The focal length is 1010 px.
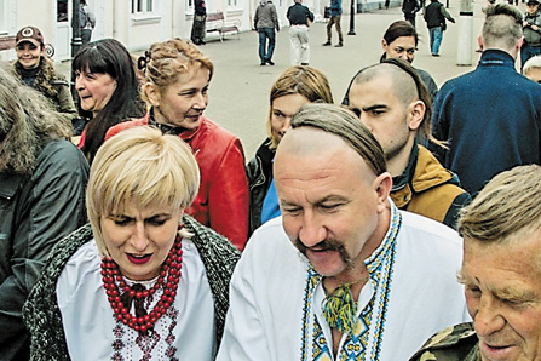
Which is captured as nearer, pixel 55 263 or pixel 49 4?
pixel 55 263

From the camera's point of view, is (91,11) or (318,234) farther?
(91,11)

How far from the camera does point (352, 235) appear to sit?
2647 mm

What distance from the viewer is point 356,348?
106 inches

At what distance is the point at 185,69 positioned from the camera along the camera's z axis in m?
4.66

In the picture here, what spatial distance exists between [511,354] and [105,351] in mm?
1307

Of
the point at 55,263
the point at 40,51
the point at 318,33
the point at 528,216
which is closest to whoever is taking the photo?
the point at 528,216

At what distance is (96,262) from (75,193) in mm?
839

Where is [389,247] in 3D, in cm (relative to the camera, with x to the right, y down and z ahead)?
(32, 18, 275)

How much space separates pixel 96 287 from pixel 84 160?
110cm

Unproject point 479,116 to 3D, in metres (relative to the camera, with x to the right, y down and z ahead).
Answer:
(1.14, -0.34, 5.57)

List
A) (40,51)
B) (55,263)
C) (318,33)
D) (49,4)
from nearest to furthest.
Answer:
(55,263), (40,51), (49,4), (318,33)

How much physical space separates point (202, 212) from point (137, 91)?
1.79m

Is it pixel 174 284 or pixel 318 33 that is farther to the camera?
pixel 318 33

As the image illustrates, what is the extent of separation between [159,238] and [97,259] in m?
0.22

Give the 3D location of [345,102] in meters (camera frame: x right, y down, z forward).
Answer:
(0.34, -0.36, 4.70)

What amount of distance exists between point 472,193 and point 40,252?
2.67 m

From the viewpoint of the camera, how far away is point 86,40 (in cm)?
2219

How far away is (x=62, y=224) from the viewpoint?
371cm

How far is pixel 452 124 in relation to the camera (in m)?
5.74

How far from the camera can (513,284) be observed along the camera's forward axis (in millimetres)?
2118

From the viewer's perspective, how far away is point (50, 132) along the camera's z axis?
396cm

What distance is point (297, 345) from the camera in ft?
8.96
